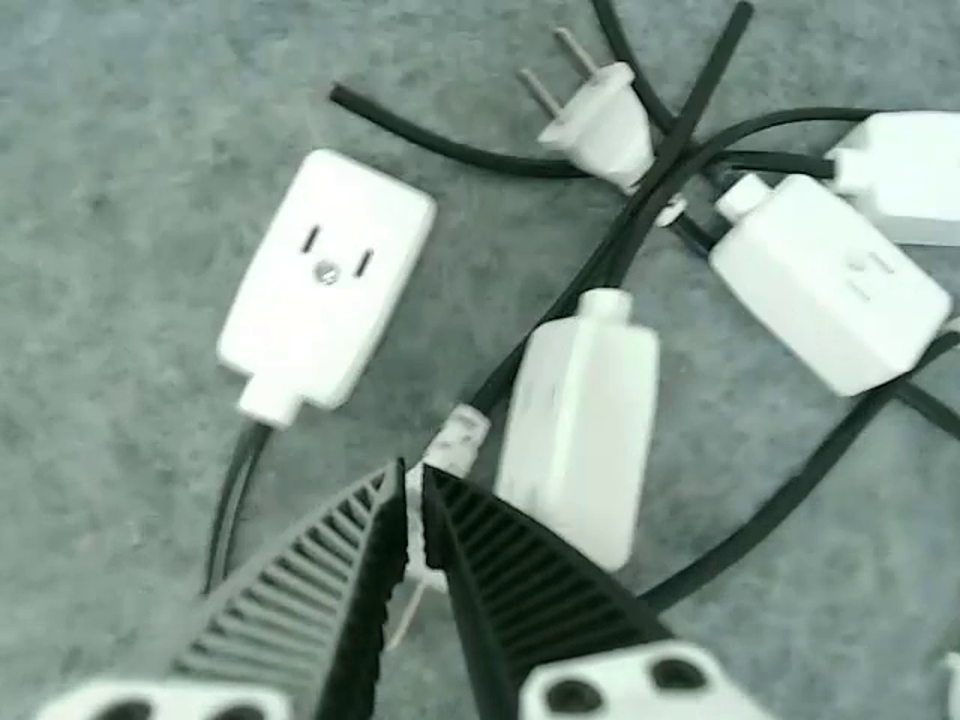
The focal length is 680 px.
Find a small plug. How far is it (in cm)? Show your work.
Location: (602, 128)
Edge pixels: (564, 153), (618, 63)
Apparent span = √((618 - 564)² + (153 - 63)²) = 105 px
Physical span ≈ 2.4 cm
Depth = focal length · physical span / apparent span = 680 · 2.4 / 105 = 15.5 cm
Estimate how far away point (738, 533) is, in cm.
16.2
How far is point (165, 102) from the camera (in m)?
0.16
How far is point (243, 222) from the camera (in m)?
0.16
